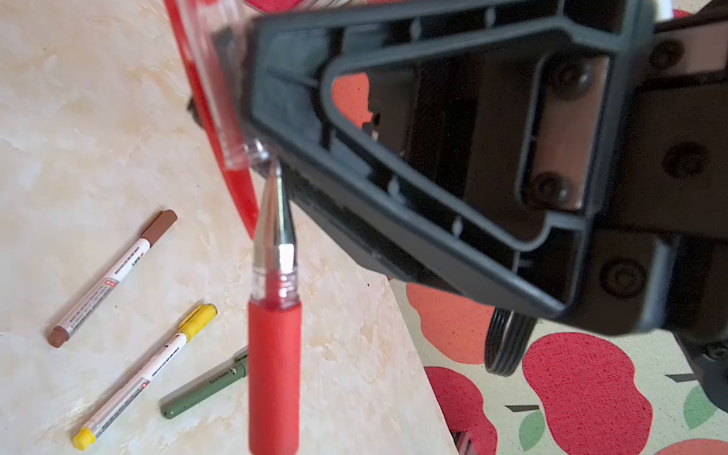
Q: Depth to the cap at (205, 13), please. [cm]
A: 6.3
Q: Please tell me the depth of the pen at (273, 375) as seen from the camera. [cm]
A: 7.7
Q: How far do you reckon the pen at (273, 375) is from point (389, 426), in cm?
A: 50.6
Q: Depth of point (480, 242) from the viewer, in cm?
A: 9.4
Q: How far off is point (27, 259) from whoever took this picture, in cm?
A: 22.5
Q: So how far away from us is point (482, 244) in this picture, in cm?
A: 9.4
Q: please estimate depth for point (601, 111)
[cm]
A: 10.1
Q: Does the camera see point (554, 173) at a greater distance than point (37, 101)?
A: nope
